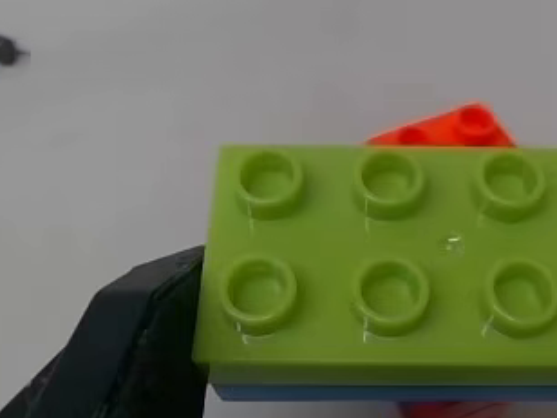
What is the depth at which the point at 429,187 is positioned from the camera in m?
0.092

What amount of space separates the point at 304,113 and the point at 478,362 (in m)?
0.119

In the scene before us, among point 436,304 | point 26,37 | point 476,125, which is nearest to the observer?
point 436,304

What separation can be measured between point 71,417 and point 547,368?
0.052 m

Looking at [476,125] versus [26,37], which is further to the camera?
[26,37]

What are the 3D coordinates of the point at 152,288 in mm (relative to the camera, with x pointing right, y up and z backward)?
(-14, -9, -80)

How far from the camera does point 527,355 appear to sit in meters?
0.080

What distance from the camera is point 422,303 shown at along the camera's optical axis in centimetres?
8.1

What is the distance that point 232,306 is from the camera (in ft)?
0.276

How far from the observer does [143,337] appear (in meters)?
0.072

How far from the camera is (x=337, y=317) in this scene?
84 mm

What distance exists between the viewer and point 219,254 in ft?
0.296

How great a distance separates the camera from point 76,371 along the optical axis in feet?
0.223

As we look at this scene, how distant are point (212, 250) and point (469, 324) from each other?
3.3 cm

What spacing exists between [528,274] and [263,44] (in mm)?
136

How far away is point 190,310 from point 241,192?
1.6 cm

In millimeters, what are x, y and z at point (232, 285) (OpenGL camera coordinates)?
(-6, -9, -87)

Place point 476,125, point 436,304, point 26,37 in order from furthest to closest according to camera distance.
point 26,37 → point 476,125 → point 436,304

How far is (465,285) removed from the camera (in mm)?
85

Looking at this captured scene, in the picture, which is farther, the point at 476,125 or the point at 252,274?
the point at 476,125

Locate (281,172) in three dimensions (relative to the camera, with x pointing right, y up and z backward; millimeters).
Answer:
(0, 5, -96)
